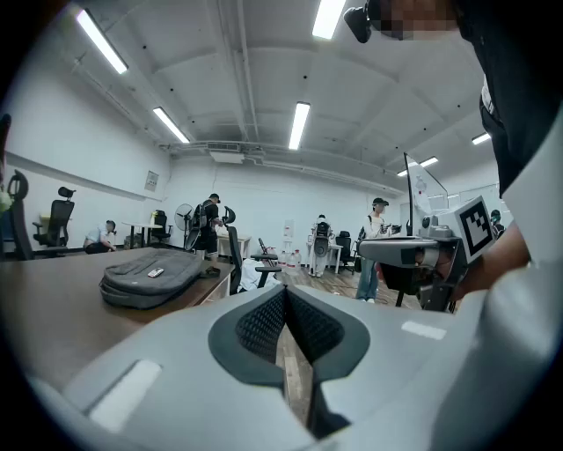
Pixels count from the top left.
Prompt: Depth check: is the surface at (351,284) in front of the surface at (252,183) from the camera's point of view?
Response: Yes.

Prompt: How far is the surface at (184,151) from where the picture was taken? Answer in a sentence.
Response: The estimated depth of the surface at (184,151) from the camera is 11 ft.

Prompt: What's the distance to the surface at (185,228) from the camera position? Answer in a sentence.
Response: The camera is separated from the surface at (185,228) by 11 ft.

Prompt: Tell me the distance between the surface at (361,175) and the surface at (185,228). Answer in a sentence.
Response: distance from the surface at (361,175) to the surface at (185,228) is roughly 18 ft

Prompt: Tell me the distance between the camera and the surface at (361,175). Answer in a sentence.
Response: The z-distance from the camera to the surface at (361,175) is 13 ft.

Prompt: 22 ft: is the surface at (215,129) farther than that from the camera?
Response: No.

